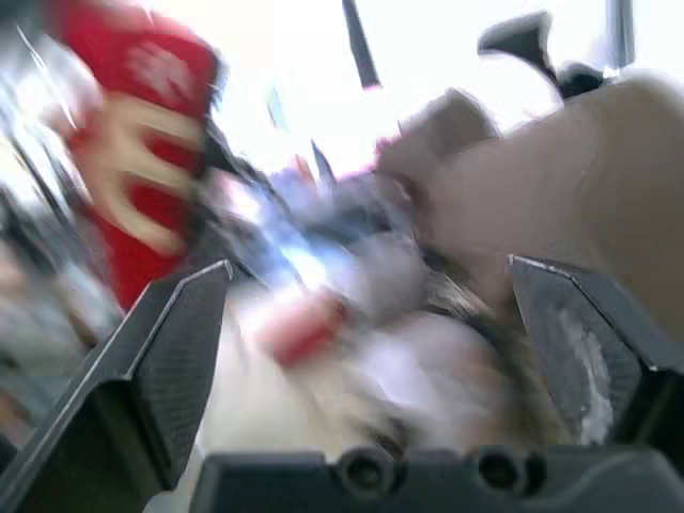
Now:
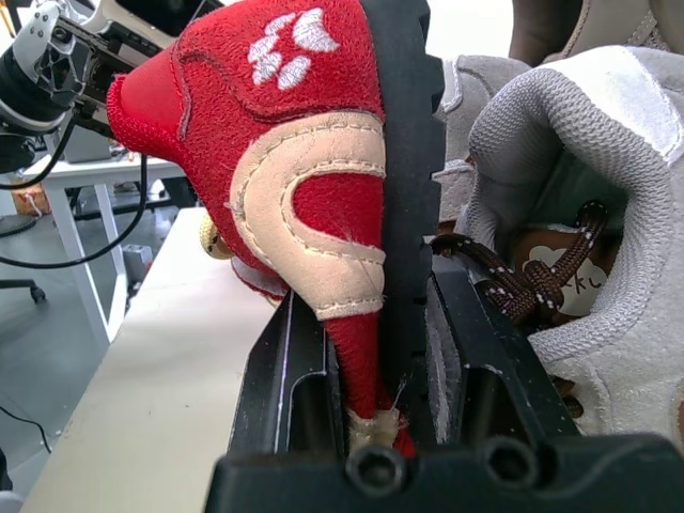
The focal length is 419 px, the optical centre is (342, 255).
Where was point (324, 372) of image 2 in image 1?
on the gripper
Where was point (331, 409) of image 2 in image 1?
on the gripper
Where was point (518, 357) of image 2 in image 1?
on the gripper
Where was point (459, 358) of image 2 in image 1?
on the gripper
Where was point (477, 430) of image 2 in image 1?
on the gripper
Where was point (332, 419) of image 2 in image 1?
on the gripper
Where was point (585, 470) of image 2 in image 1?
on the gripper
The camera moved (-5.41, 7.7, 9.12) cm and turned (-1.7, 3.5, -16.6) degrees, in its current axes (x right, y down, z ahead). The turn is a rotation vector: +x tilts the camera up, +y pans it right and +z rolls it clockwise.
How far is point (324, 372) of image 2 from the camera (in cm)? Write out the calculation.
Match in image 1: it moves with the camera, so can't triangulate
Depth ≈ 6.2 cm
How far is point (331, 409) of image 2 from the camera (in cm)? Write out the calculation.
Match in image 1: it moves with the camera, so can't triangulate
Depth ≈ 6.3 cm
